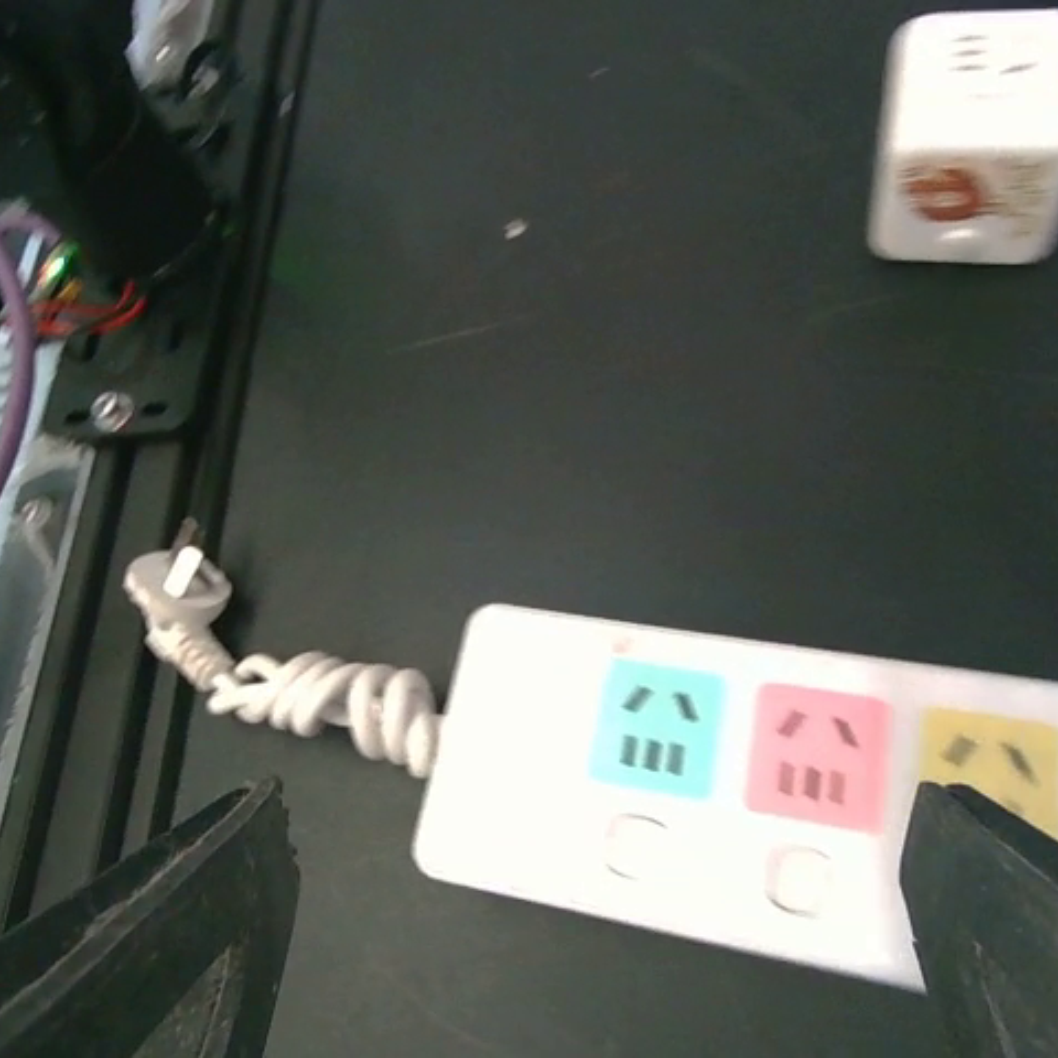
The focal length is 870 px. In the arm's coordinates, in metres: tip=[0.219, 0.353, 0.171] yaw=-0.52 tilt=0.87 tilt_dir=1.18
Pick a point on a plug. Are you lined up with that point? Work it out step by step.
Plug: at (988, 133)
Where the gripper would land if lowered vertically: (678, 871)
Gap right in the picture ≈ 0.103 m
Gap up in the picture ≈ 0.203 m
Picture right, in the arm's axes = (cos(yaw), sin(yaw)) = (cos(-0.52), sin(-0.52)) = (0.868, -0.497)
Picture up, in the arm's axes = (-sin(yaw), cos(yaw)) = (0.497, 0.868)
Move = gap right × picture right + gap up × picture up = 0.103 × (0.868, -0.497) + 0.203 × (0.497, 0.868) = (0.190, 0.125) m
Target = tip + move = (0.219, 0.353) + (0.190, 0.125) = (0.409, 0.478) m
Length of the move = √(0.190² + 0.125²) = 0.227 m
Lined up (within 0.02 m)? 0.227 ≥ 0.02, so no
